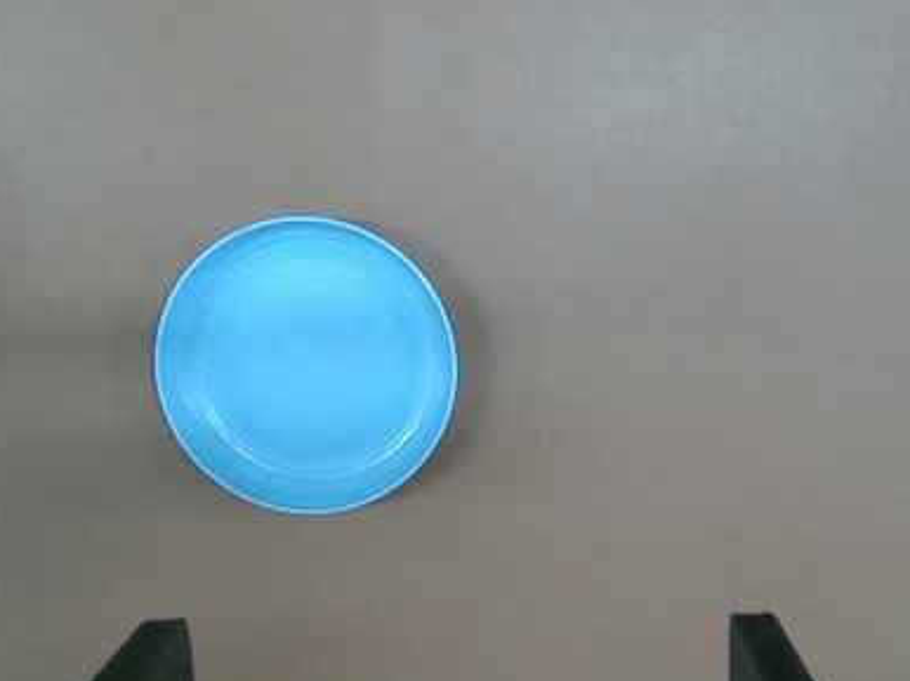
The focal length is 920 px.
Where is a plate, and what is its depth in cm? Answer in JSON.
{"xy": [307, 366], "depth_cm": 60.5}
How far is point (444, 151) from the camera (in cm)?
59.3
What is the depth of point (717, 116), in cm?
58.9
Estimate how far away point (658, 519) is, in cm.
62.5
